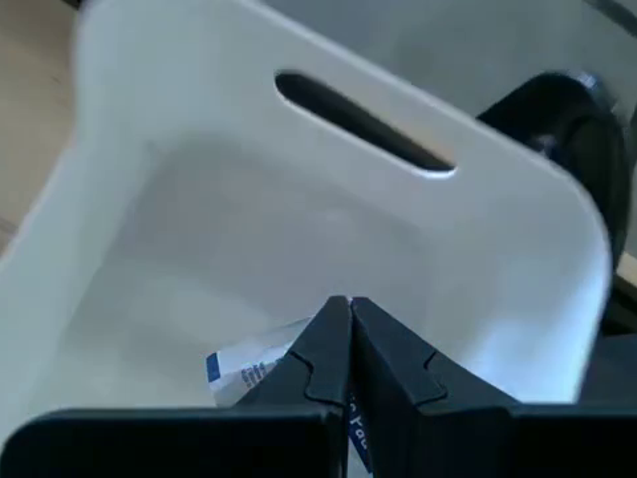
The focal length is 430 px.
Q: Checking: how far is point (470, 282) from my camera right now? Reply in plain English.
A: From the viewpoint of this photo, point (470, 282) is 175 millimetres away.
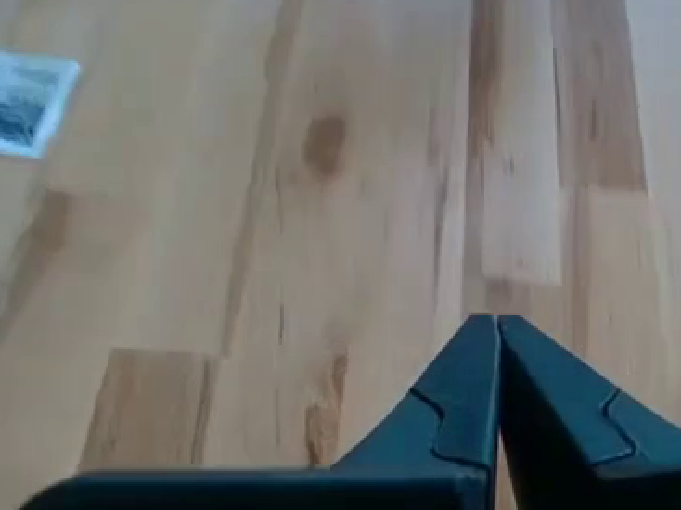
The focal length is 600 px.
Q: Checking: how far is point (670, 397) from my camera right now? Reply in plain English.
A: From the viewpoint of this photo, point (670, 397) is 229 millimetres away.
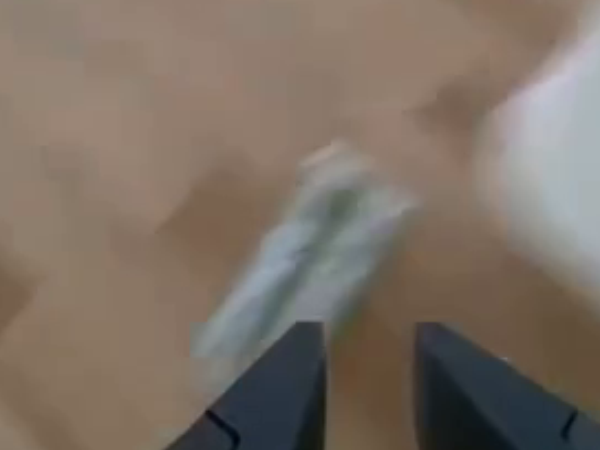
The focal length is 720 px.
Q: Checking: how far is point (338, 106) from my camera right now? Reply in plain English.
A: From the viewpoint of this photo, point (338, 106) is 251 millimetres away.
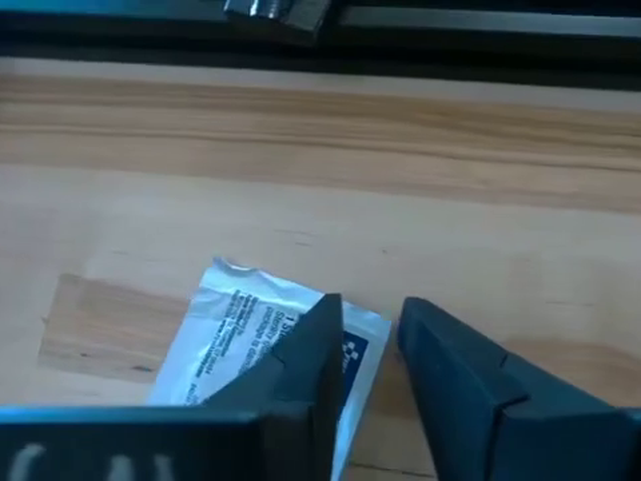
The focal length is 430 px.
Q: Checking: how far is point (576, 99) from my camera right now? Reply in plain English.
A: From the viewpoint of this photo, point (576, 99) is 96 millimetres away.
